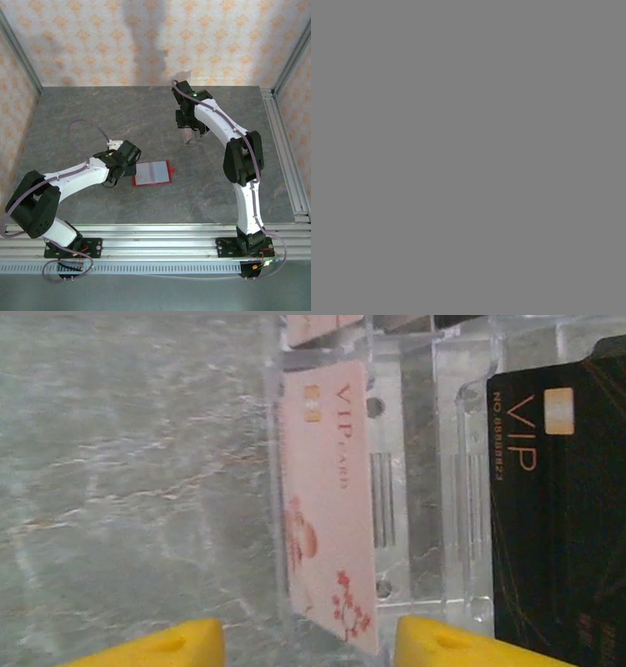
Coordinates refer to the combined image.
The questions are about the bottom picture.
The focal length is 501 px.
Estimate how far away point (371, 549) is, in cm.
14.4
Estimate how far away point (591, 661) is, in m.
0.11
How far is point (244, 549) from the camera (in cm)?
19.0
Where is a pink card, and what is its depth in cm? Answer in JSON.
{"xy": [327, 520], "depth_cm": 16.1}
